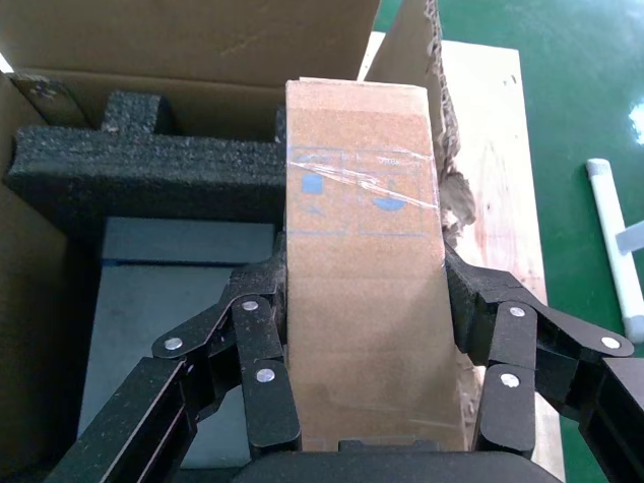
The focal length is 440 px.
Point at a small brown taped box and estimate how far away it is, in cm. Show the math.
Position in the image: (371, 338)
Edges: (288, 272), (442, 258)
Apparent span = sqrt((442 - 288)^2 + (272 - 258)^2) = 155 px
Real span ≈ 5.1 cm
Distance = focal length * real span / apparent span = 440 * 5.1 / 155 = 14.5 cm
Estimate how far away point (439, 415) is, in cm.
13.1
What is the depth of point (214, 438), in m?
0.365
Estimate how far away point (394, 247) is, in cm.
14.6
